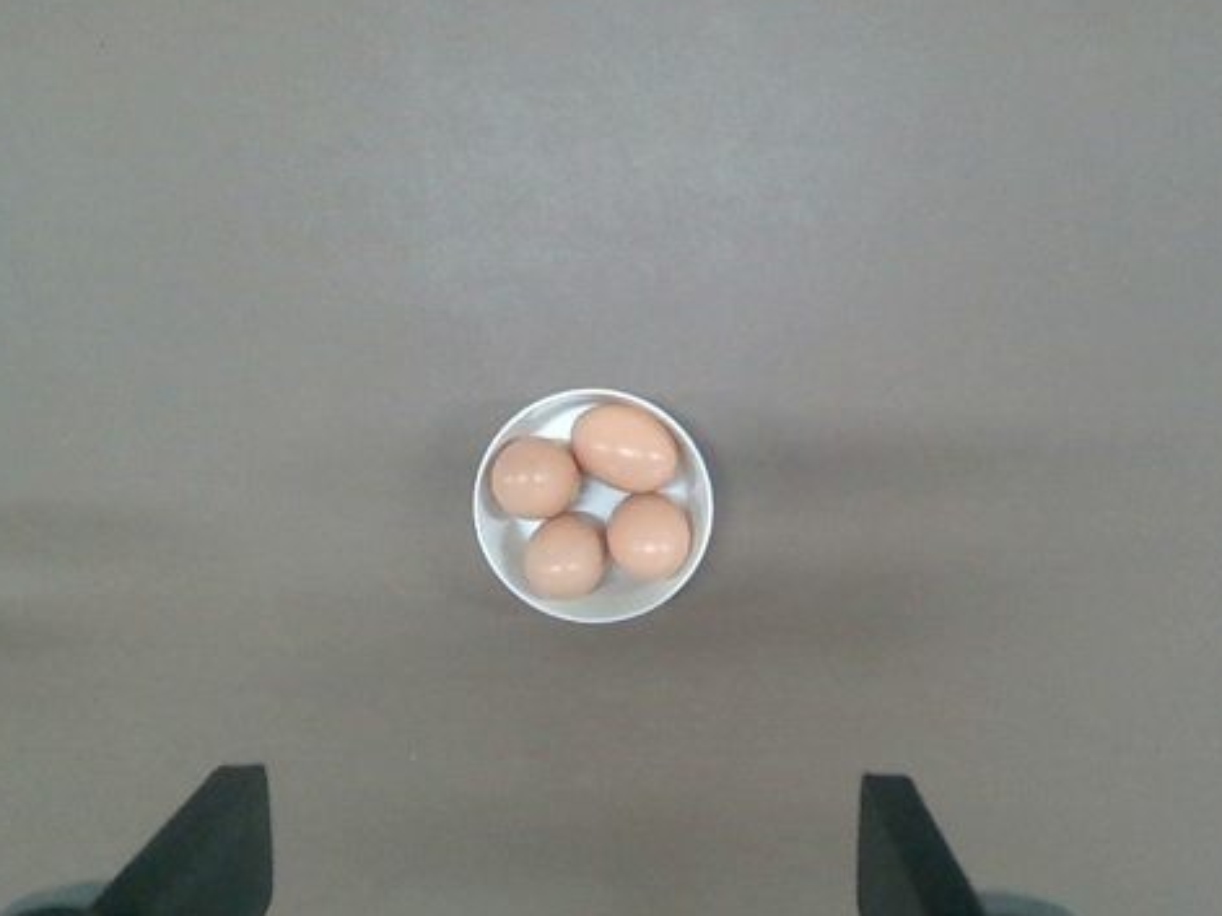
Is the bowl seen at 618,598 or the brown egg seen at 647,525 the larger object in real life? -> The bowl.
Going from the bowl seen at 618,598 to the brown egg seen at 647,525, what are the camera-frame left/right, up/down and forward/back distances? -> Right: 14 mm, up: 38 mm, back: 13 mm.
